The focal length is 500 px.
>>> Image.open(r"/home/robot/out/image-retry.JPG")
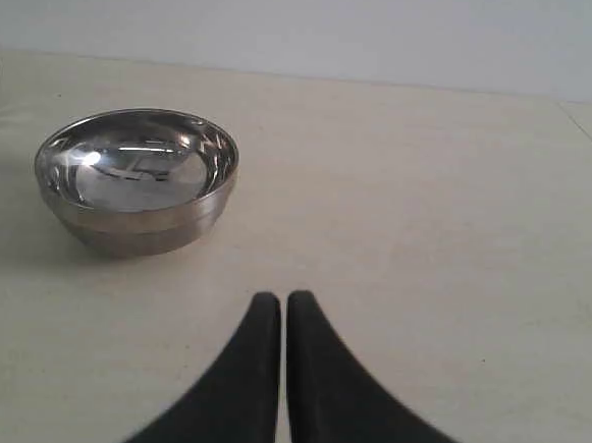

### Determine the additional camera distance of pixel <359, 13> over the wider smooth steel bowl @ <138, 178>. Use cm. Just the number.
18.6

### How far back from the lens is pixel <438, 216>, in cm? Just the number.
44.1

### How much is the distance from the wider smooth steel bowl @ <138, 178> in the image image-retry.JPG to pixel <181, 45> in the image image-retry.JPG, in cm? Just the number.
28.3

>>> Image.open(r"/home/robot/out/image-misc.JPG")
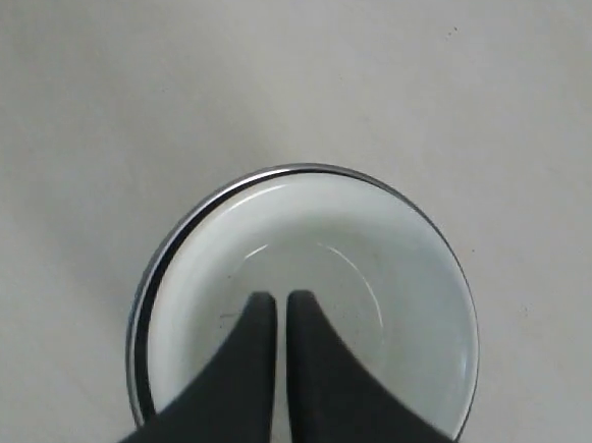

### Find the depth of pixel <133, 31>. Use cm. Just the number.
27.2

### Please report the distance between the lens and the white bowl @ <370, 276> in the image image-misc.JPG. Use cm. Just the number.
23.7

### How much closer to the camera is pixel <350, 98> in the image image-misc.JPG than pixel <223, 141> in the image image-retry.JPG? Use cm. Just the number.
7.6

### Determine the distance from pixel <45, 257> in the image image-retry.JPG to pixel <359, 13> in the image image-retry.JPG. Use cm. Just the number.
45.5

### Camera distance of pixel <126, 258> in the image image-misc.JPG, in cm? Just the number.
25.1

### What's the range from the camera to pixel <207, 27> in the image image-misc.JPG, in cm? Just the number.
28.6

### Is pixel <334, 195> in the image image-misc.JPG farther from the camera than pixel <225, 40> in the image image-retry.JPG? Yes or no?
no

